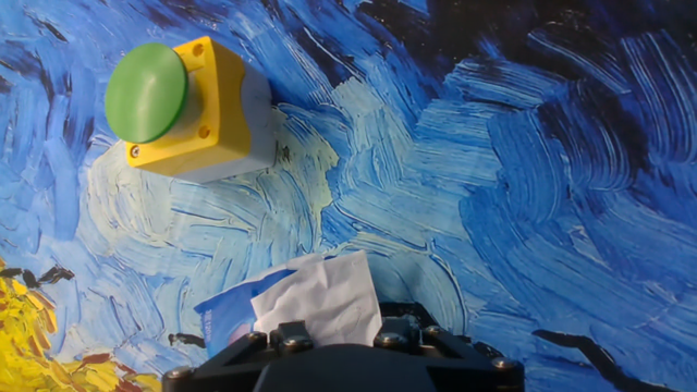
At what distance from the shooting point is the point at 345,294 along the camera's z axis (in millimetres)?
242

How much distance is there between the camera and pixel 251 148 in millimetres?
310

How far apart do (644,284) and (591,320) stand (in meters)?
0.030

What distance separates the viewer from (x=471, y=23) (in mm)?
300

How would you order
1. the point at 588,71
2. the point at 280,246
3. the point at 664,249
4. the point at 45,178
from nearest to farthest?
1. the point at 664,249
2. the point at 588,71
3. the point at 280,246
4. the point at 45,178

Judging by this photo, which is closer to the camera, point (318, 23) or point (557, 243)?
point (557, 243)

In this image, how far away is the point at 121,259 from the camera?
37.7 cm

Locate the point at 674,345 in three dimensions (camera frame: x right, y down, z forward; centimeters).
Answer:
(15.3, 7.3, 23.4)

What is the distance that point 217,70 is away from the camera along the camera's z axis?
0.290m

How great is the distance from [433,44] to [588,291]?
0.168 m

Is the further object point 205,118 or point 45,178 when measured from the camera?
point 45,178

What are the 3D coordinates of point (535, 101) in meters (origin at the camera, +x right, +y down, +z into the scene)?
(0.103, -0.050, 0.278)

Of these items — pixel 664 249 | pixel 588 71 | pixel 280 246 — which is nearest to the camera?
pixel 664 249

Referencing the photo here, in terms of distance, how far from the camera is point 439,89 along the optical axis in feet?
0.987

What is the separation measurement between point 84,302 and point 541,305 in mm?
332

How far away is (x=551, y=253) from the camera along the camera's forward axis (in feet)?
0.856

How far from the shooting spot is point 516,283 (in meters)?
0.265

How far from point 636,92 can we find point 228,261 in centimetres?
26.7

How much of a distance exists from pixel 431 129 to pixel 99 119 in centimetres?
28.5

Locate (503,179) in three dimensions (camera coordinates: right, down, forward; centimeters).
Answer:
(8.5, -0.7, 27.7)

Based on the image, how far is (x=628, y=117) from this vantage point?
0.843ft

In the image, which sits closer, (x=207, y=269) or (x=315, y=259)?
(x=315, y=259)

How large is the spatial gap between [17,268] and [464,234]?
14.84 inches
